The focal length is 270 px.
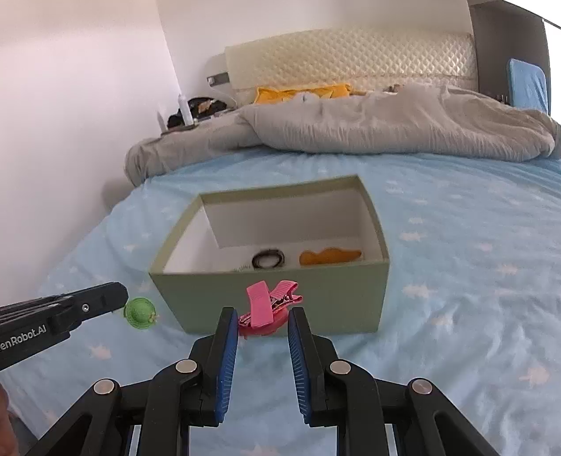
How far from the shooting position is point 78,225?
3.355 feet

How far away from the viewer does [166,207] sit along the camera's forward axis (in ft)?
2.135

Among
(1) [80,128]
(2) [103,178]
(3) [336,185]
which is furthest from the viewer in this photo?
(2) [103,178]

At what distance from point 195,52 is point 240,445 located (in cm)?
219.6

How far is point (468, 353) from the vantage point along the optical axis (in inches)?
8.48

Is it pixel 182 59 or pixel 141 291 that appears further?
pixel 182 59

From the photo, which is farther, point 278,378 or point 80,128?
point 80,128

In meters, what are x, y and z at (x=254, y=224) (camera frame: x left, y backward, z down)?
(0.040, -0.416, -0.006)

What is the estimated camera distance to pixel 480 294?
275mm

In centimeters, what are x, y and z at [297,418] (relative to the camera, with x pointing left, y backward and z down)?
(-1.9, -20.3, 17.2)

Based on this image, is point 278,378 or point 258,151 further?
point 258,151

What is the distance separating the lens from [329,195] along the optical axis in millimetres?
372

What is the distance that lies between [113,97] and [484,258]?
171.4 cm

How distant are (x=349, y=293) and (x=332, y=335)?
73mm

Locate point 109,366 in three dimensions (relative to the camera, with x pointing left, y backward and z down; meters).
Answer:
(0.220, -0.269, 0.179)

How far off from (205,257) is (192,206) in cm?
8.1

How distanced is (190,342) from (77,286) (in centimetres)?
33.2

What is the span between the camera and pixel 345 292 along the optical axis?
0.781ft

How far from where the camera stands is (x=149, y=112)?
1521 millimetres

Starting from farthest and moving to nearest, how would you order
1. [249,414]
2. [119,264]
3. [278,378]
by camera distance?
1. [119,264]
2. [278,378]
3. [249,414]

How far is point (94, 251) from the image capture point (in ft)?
1.765

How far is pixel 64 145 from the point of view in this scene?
924 millimetres

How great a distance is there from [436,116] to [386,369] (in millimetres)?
742
